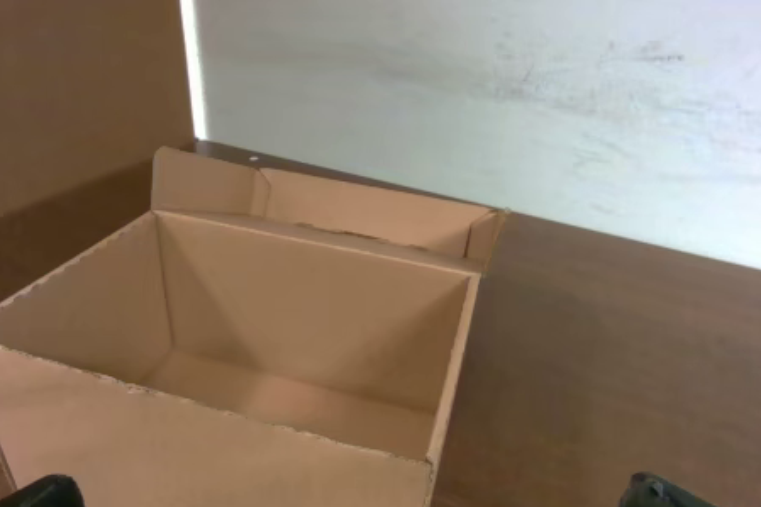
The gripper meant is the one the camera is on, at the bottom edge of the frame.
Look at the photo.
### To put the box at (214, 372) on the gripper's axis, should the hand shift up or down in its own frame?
down

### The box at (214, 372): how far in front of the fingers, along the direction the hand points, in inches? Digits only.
9.0

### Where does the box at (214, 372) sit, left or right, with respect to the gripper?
left

